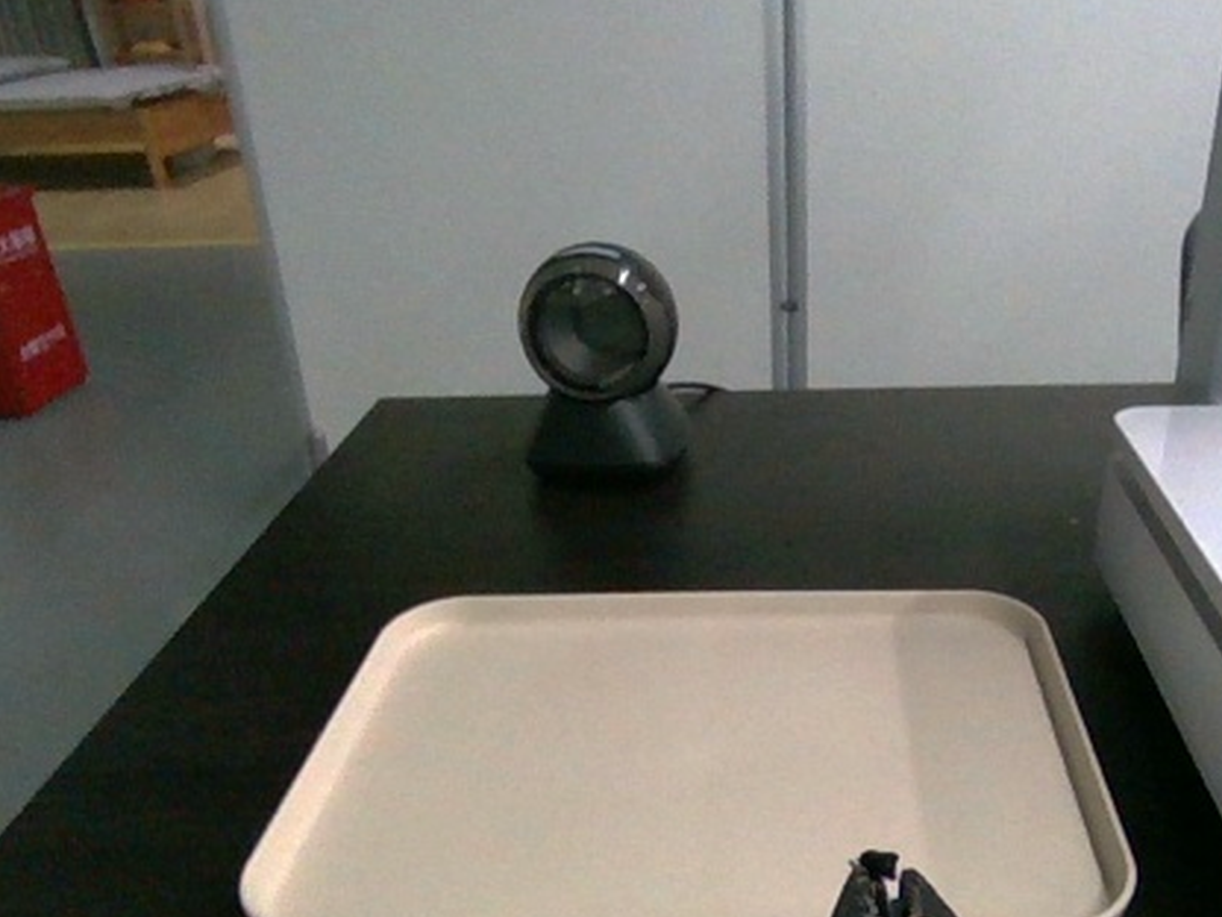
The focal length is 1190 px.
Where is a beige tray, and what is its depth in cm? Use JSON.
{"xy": [594, 765], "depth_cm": 48.1}
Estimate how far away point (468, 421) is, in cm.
81.3
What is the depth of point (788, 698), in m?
0.51
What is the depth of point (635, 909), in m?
0.41
